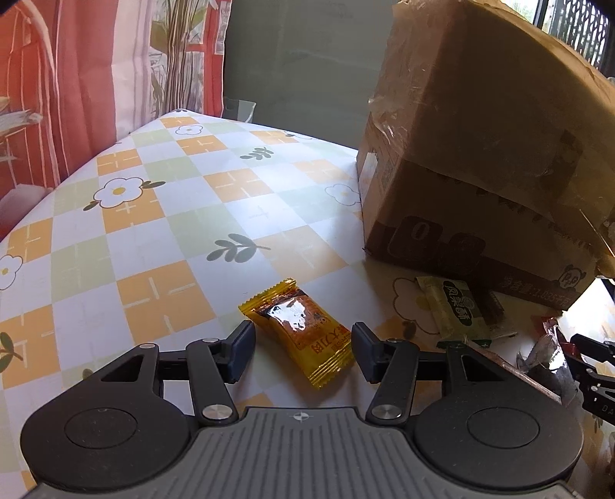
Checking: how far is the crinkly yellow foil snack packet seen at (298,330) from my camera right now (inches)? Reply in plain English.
The crinkly yellow foil snack packet seen at (298,330) is at a depth of 5.8 in.
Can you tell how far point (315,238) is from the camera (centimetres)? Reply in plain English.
From the lens, point (315,238) is about 24.3 cm away.
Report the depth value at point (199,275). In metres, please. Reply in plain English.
Point (199,275) sits 0.191 m from the camera.
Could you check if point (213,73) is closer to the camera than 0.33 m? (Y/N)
N.
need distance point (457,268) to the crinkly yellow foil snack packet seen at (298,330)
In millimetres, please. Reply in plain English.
Measured in 3D, the distance from point (457,268) to the crinkly yellow foil snack packet seen at (298,330) is 159 mm.
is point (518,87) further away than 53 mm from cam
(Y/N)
Y.
